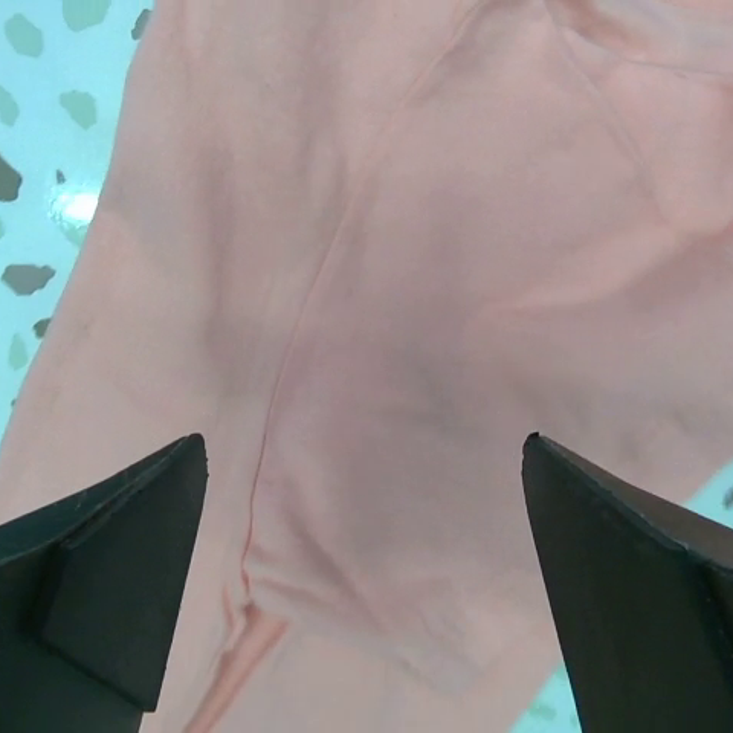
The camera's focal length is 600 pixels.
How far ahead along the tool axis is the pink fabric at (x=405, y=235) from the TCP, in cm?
Roughly 9.0 centimetres.
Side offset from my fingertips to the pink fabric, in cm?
Right: 1.4 centimetres.
